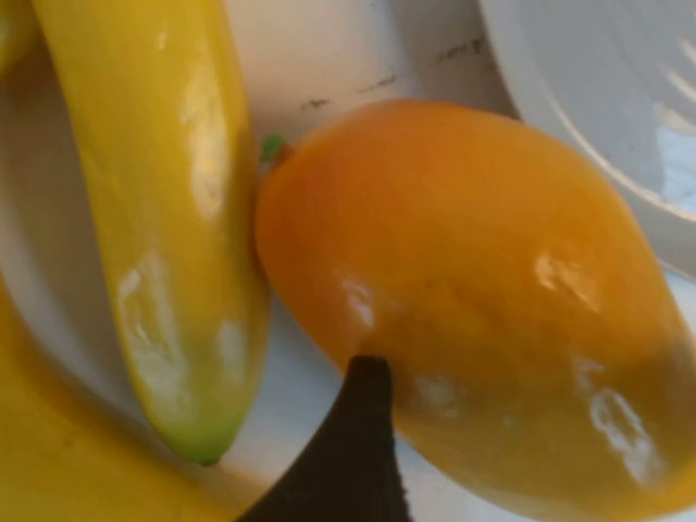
farther from lens, the spot at (41,274) or the mango at (468,294)	the spot at (41,274)
the spot at (50,198) z distance from camera	6.3 inches
viewer distance to the spot at (171,116)	4.7 inches
the spot at (124,143) observed depth	4.7 inches
nearest pick (the spot at (214,52), the spot at (527,84))	the spot at (214,52)
3D distance between the spot at (527,84) and the mango at (468,294)	3.2 inches
estimated depth of the spot at (512,282)	4.1 inches
3D dist the spot at (124,143) to the spot at (171,116)	0.4 inches
